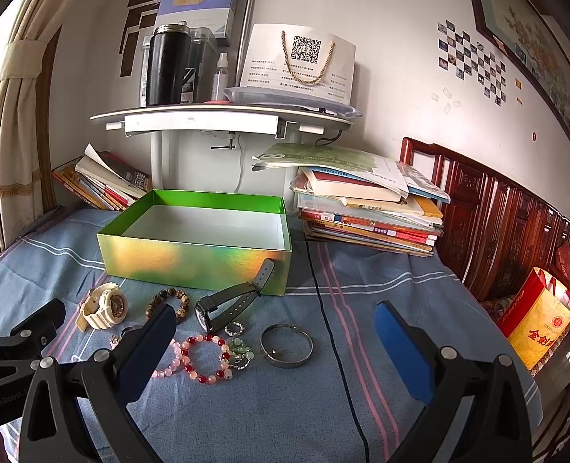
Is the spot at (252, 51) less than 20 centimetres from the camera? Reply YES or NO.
NO.
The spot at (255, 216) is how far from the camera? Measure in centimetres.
46.7 centimetres.
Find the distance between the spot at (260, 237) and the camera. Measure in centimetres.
44.8 centimetres.
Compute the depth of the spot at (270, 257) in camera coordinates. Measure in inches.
11.1 inches.
